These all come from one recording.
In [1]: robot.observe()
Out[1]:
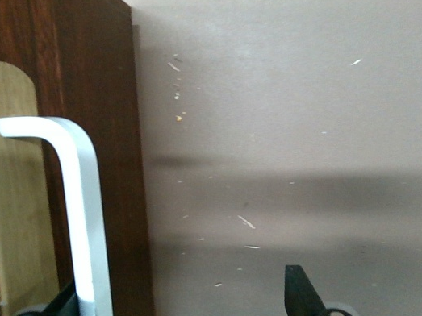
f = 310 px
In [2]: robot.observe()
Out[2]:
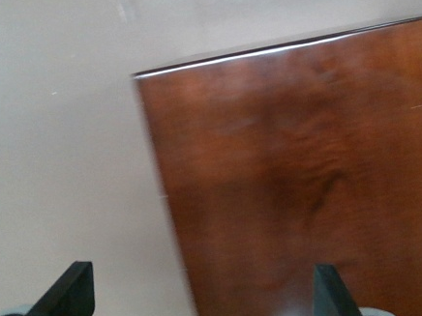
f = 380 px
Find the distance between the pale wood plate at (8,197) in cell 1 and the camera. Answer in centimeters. 12.6
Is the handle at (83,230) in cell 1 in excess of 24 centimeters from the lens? no
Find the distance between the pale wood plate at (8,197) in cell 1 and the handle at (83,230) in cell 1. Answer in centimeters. 3.6
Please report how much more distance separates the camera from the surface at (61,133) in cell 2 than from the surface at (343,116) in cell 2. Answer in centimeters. 26.9
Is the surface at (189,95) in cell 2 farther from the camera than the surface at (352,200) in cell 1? yes
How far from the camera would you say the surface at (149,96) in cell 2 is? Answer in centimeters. 32.2
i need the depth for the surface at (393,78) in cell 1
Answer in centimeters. 22.4
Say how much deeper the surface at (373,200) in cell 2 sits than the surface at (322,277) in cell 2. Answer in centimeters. 18.7
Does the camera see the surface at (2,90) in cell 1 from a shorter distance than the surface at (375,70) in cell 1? yes
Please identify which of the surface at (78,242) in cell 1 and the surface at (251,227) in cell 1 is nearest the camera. surface at (78,242) in cell 1
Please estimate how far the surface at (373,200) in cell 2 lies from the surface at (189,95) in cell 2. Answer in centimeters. 18.3
